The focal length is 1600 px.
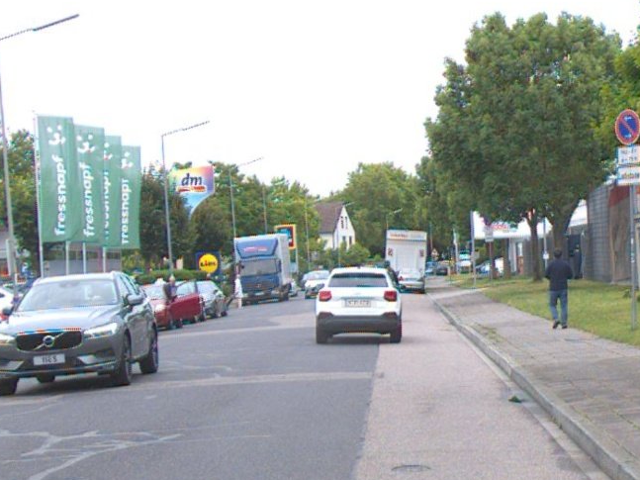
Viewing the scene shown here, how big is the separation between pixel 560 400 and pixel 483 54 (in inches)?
1818

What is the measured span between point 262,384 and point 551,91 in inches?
1489

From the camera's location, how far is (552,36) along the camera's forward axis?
196 feet

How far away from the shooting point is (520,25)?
61.7 m

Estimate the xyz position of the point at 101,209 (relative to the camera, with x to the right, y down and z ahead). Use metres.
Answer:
(-7.64, -1.01, 58.22)

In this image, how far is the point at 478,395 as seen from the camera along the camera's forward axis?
19.4 meters

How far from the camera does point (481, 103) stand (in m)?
60.1

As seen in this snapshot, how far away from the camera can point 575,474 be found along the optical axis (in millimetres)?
11808

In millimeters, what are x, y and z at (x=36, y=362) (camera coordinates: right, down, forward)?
(-3968, 1665, 23322)

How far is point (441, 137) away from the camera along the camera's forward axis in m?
61.1

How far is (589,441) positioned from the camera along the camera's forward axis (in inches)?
532

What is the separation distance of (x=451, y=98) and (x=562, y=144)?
558 centimetres

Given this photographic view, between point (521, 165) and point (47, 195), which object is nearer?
point (47, 195)

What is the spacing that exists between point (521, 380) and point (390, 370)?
12.0 feet

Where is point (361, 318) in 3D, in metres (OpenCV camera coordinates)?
(0.86, 1.52, 32.67)

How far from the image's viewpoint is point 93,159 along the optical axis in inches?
2293

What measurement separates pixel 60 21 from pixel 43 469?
35276 mm

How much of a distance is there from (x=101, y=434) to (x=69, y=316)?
8190 mm

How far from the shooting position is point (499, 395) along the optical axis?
19.4m
